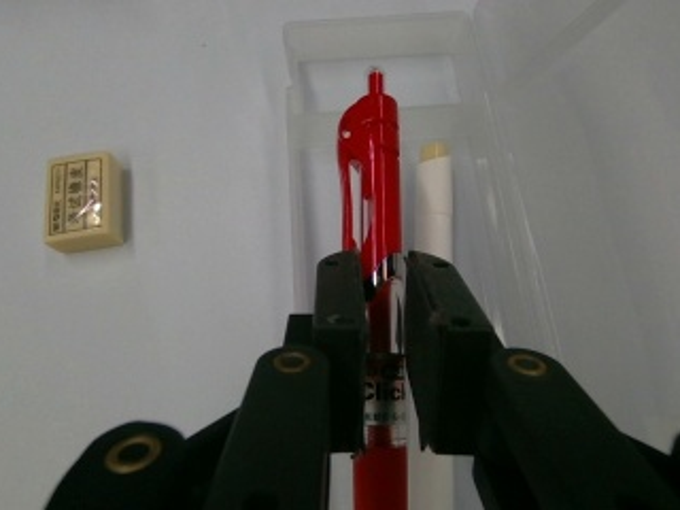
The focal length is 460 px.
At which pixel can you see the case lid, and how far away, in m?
(630, 192), 0.172 m

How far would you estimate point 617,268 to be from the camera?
162 mm

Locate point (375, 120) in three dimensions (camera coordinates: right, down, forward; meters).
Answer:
(0.007, -0.029, 0.098)

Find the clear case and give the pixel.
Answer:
[311,160]

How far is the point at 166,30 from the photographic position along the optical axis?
7.85 inches

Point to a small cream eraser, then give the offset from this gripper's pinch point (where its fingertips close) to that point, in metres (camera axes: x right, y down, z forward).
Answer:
(83, 200), offset (-0.096, -0.025, 0.045)

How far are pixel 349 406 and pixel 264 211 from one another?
0.110 meters

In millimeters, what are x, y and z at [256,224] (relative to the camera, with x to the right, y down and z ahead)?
(-31, -11, 168)

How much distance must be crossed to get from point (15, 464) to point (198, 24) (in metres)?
0.181

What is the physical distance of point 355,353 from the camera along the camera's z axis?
0.069 metres

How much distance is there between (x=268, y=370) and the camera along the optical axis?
6.4 centimetres

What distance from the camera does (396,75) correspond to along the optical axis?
0.191m

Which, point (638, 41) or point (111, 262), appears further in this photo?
point (638, 41)

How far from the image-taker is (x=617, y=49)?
7.61 inches

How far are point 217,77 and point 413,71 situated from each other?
0.267ft

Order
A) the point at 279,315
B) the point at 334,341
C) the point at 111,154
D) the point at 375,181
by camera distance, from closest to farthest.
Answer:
the point at 334,341, the point at 375,181, the point at 279,315, the point at 111,154

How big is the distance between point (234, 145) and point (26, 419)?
0.386 feet

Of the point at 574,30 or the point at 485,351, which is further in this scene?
the point at 574,30

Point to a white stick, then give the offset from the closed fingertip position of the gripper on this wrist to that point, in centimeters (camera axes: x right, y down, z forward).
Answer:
(434, 213), offset (2.5, -2.1, 4.6)

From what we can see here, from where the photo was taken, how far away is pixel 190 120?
0.603ft

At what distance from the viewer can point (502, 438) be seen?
6.5 cm

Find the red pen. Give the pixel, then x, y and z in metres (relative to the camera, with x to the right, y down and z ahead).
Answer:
(370, 181), at (0.006, -0.015, 0.094)
